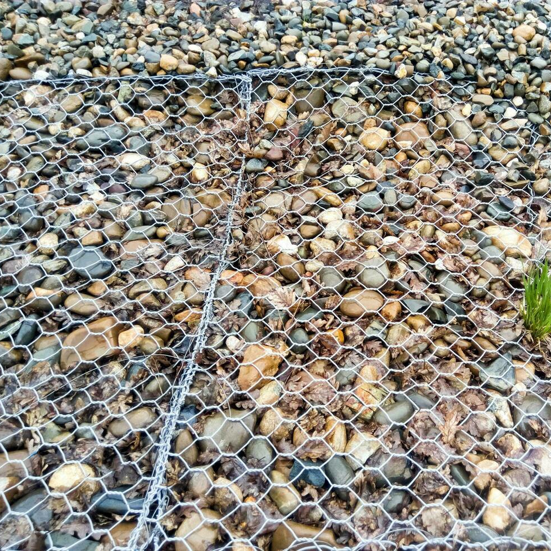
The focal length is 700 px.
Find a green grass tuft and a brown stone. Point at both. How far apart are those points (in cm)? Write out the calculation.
Green grass tuft: at (543, 298), depth ≈ 137.1 cm
Brown stone: at (91, 342), depth ≈ 137.0 cm
Offset across the image ≈ 88.7 cm
Depth offset = 137.1 − 137.0 = 0.1 cm
Total distance = √(offset across the image² + depth offset²) = √(88.7² + 0.1²) = 88.7 cm
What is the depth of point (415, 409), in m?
1.306
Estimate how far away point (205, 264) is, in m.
1.505
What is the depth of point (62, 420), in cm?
128.5
